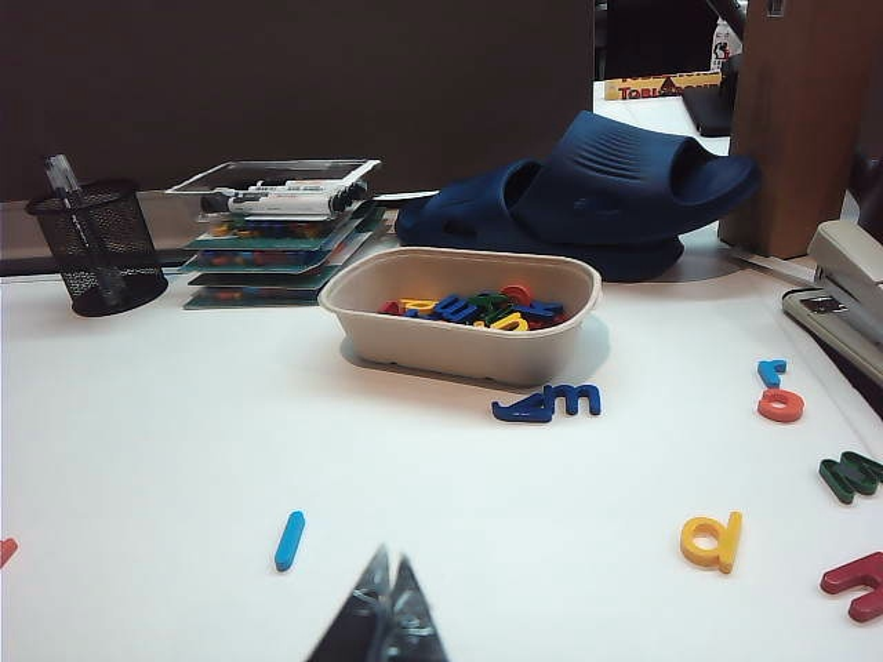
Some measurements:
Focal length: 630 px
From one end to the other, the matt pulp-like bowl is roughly 173 millimetres.
